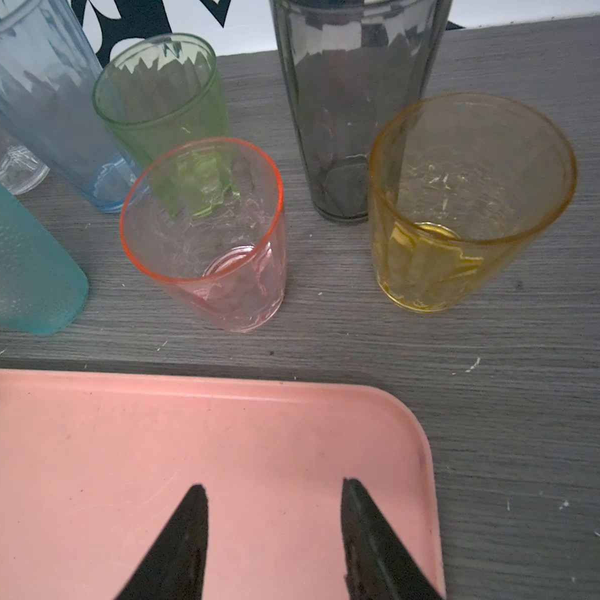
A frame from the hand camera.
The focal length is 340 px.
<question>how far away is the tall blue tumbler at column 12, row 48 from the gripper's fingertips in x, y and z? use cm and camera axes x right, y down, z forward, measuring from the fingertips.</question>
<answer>[-14.2, -17.9, 8.7]</answer>
